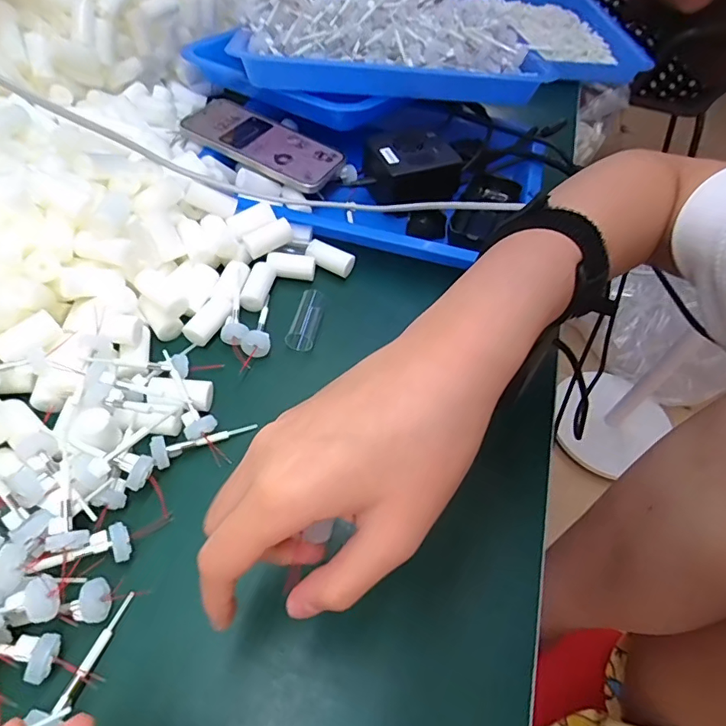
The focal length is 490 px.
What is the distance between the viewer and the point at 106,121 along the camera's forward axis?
0.461 m

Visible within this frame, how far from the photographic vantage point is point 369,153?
0.484m

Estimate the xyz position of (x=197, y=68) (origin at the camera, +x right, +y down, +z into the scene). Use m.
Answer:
(-0.193, -0.344, 0.570)

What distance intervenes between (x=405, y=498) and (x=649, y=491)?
0.209 meters

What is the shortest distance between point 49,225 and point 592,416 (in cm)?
123.2

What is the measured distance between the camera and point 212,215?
0.419 meters

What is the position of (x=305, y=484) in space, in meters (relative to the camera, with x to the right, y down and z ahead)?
(-0.019, 0.041, 0.164)

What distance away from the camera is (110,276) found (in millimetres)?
365

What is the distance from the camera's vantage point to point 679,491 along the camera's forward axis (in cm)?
27.0

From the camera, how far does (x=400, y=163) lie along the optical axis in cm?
46.6

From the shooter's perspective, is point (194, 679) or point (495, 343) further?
point (194, 679)

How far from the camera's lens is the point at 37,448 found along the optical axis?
0.286 meters

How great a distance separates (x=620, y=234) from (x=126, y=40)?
0.545 m

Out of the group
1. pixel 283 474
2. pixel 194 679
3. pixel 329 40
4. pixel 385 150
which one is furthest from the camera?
pixel 329 40

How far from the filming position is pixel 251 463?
177 millimetres

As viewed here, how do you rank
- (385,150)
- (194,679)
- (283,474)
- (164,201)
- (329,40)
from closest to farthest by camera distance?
(283,474), (194,679), (164,201), (385,150), (329,40)

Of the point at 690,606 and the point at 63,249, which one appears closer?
the point at 690,606

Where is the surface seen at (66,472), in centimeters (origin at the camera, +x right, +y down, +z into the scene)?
(-17.1, 6.3, 28.2)

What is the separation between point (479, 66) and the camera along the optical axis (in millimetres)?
536

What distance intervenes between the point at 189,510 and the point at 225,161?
1.129 ft

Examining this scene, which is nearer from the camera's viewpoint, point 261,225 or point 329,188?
point 261,225

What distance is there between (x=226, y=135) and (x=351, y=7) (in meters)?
0.220

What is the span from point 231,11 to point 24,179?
385 mm
